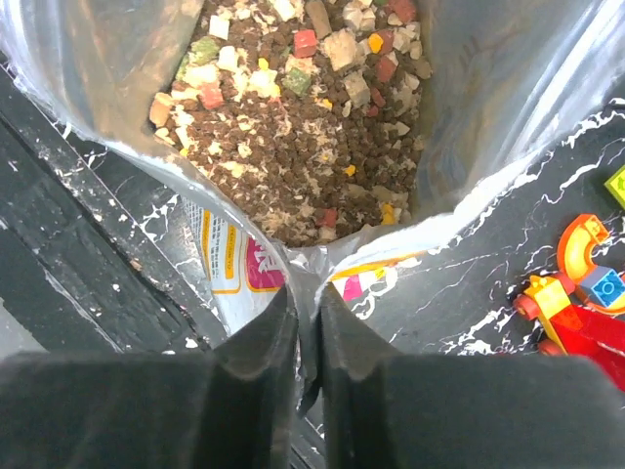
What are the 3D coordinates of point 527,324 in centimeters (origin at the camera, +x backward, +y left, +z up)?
(-44.6, -25.2, -10.1)

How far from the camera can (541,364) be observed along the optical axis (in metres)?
0.033

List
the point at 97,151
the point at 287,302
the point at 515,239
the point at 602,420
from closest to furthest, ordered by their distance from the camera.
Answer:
1. the point at 602,420
2. the point at 287,302
3. the point at 97,151
4. the point at 515,239

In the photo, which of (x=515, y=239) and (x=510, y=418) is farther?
(x=515, y=239)

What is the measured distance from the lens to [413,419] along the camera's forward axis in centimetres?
3.3

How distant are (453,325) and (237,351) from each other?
404 mm

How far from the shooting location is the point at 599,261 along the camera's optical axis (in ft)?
1.462

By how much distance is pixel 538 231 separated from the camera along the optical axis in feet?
1.421

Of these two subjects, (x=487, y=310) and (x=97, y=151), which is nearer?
(x=97, y=151)

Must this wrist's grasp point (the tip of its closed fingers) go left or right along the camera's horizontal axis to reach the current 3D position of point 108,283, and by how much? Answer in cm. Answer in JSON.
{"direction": "left", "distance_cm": 20.8}

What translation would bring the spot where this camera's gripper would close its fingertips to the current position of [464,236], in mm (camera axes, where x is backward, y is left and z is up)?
(-275, -169, 21)

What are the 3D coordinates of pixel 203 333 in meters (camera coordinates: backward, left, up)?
(-0.409, 0.117, -0.102)

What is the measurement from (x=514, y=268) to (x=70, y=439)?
476 millimetres

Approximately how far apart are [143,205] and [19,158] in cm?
12.4

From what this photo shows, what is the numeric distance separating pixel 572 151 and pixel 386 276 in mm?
254

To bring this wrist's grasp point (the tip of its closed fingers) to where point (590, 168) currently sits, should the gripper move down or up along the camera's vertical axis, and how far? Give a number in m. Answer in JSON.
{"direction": "up", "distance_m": 0.099}

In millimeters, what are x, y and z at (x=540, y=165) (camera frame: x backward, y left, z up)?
(-424, -254, 81)

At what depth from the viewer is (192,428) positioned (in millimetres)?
35

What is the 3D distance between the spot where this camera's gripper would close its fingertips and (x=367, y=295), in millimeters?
281

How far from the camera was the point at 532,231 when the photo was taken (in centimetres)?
43.2

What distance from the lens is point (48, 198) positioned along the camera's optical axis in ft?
1.229

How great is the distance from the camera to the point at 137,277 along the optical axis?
395mm

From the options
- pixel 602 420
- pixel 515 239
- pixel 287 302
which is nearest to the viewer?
pixel 602 420

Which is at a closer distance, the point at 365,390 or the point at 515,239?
the point at 365,390

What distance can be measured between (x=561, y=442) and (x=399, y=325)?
0.415 m

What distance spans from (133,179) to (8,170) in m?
0.118

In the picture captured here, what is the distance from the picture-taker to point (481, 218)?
0.423m
